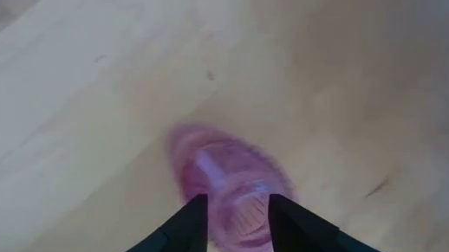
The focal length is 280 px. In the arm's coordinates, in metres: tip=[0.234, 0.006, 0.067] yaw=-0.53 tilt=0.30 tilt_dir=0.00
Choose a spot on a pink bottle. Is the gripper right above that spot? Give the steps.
Pink bottle: pixel (223, 154)
Where the gripper would land: (200, 167)
Error right in the image ~ 0.015 m
Error up in the image ~ 0.006 m
Image right, in the arm's axes = (cos(yaw), sin(yaw)) = (cos(-0.53), sin(-0.53)) = (0.863, -0.506)
Image up, in the arm's axes = (-sin(yaw), cos(yaw)) = (0.506, 0.863)
Move = error right * image right + error up * image up = 0.015 * (0.863, -0.506) + 0.006 * (0.506, 0.863) = (0.016, -0.002) m
Target = tip + move = (0.234, 0.006) + (0.016, -0.002) = (0.250, 0.004) m
Distance to move = sqrt(0.016**2 + (-0.002)**2) = 0.016 m
Lined up (within 0.02 m)? 0.016 < 0.02, so yes
